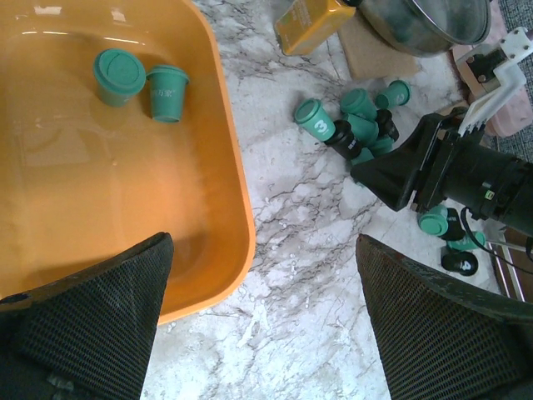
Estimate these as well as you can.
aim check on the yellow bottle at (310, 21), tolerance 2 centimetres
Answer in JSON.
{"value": false}
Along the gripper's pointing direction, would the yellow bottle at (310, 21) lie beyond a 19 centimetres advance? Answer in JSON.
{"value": true}
